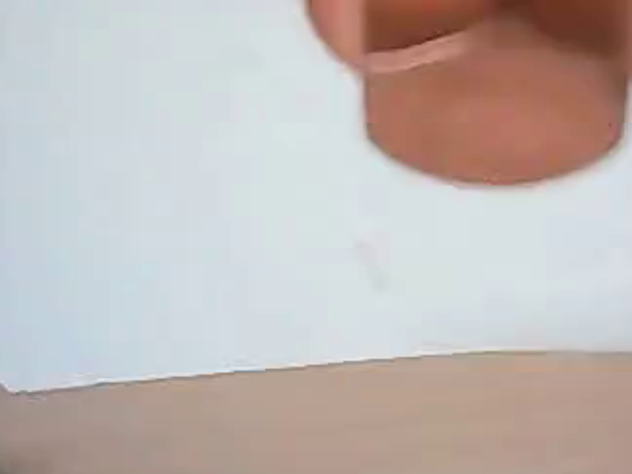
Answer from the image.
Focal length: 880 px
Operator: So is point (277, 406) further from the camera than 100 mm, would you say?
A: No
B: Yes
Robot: B
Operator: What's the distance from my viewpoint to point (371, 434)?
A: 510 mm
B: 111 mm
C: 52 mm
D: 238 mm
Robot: D
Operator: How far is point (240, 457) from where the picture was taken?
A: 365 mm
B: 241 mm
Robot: B
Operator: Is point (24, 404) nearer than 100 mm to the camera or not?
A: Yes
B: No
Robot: B
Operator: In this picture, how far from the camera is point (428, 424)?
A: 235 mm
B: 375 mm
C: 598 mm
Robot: A
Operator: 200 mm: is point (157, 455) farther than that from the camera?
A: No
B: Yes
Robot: B
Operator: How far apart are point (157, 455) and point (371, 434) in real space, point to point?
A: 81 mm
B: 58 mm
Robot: B
